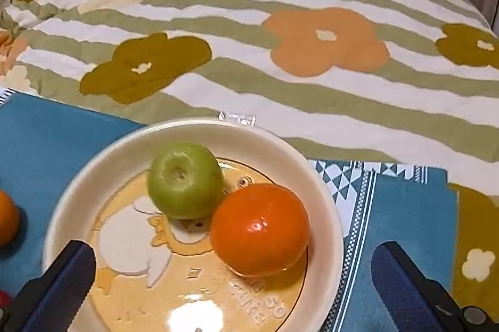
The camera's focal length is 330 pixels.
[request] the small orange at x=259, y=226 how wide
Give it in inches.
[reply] 2.3
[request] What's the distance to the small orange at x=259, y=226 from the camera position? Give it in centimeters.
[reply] 17.5
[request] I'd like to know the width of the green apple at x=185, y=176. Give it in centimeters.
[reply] 5.0
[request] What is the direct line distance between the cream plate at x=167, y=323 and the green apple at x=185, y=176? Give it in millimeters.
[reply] 98
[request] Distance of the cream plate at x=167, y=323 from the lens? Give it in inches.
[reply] 7.4
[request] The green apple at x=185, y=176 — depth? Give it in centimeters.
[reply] 20.6
